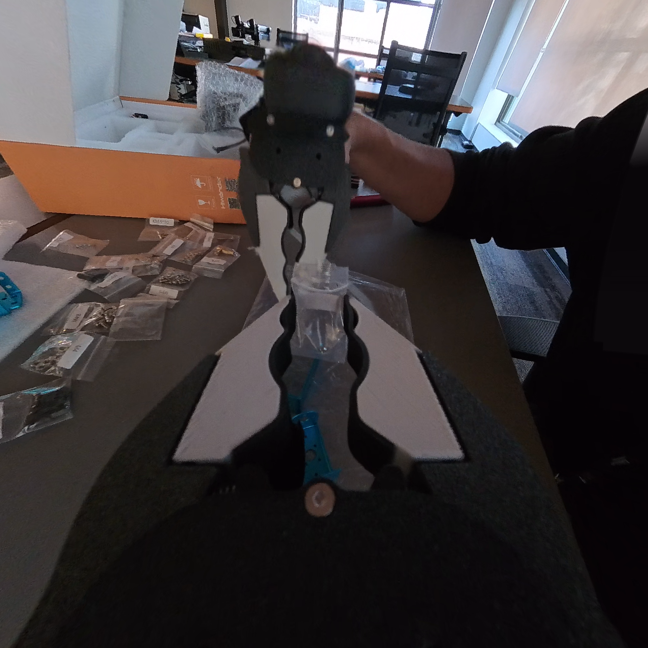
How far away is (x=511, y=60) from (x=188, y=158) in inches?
204.99

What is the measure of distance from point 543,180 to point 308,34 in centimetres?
603.2

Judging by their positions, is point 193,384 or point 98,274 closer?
point 193,384

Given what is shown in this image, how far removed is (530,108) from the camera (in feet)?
9.76

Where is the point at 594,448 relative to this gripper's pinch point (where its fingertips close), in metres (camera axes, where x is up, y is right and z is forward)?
(-0.127, 0.245, 0.093)

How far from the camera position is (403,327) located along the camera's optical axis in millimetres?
296

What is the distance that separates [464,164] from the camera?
1.161ft

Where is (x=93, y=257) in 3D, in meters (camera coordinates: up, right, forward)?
(0.077, -0.265, 0.313)

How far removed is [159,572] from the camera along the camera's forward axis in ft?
0.14

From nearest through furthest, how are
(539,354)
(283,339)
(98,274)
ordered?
(283,339)
(98,274)
(539,354)

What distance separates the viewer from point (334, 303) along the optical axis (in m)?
0.14

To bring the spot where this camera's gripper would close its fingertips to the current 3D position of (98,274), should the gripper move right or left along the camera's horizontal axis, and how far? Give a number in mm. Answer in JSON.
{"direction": "left", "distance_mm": 239}

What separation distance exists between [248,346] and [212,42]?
3114 millimetres

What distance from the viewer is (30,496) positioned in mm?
163

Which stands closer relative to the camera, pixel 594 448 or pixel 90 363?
pixel 90 363

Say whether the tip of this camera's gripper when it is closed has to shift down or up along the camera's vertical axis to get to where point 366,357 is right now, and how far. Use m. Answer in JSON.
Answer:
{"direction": "down", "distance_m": 0.026}

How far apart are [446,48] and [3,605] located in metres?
6.23

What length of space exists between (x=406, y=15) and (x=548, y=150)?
19.514ft

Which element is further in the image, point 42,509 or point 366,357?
point 42,509

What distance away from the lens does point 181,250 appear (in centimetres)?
34.6

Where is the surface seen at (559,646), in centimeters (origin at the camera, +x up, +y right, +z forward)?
(-4.4, 3.2, 3.7)

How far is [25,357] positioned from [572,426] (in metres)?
0.50

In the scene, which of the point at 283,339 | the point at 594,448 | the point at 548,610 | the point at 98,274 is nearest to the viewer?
the point at 548,610

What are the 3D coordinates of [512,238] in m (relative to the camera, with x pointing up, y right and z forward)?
(0.117, 0.256, 0.370)

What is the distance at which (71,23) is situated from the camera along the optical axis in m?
0.35

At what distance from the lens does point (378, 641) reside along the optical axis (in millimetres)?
37

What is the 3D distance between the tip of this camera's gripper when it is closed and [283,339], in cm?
5.7
